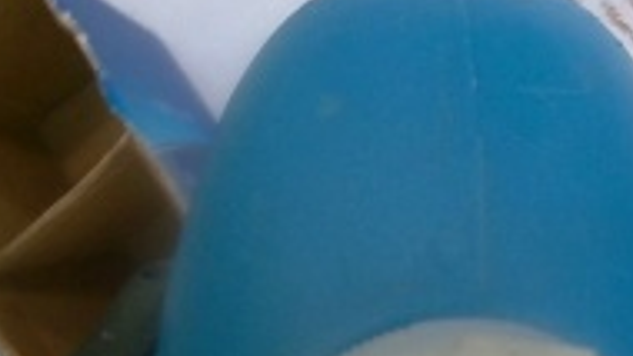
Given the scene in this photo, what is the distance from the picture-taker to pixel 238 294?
8.3 cm

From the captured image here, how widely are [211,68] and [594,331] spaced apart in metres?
0.400

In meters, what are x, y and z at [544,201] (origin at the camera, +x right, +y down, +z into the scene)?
(0.026, 0.003, 0.081)

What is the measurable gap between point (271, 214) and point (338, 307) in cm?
1.5

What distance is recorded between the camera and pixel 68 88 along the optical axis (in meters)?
0.435

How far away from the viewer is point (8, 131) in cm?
42.2

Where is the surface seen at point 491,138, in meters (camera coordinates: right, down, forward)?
(0.020, -0.004, 0.084)

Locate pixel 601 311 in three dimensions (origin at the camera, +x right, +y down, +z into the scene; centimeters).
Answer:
(3.1, 1.5, 7.7)

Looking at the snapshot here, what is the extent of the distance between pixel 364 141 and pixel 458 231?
0.016 meters

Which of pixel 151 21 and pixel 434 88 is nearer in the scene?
pixel 434 88

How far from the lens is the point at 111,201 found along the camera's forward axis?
0.310 m

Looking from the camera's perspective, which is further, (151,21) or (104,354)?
(151,21)

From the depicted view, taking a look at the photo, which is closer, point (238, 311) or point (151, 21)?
point (238, 311)

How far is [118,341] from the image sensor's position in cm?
9.5

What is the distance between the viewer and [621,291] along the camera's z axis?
0.079 m

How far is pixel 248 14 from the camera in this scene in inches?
17.84

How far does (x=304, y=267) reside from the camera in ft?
0.265

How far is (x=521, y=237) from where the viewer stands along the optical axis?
78mm

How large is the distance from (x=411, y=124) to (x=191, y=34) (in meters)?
0.390

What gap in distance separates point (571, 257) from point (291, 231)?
0.031m
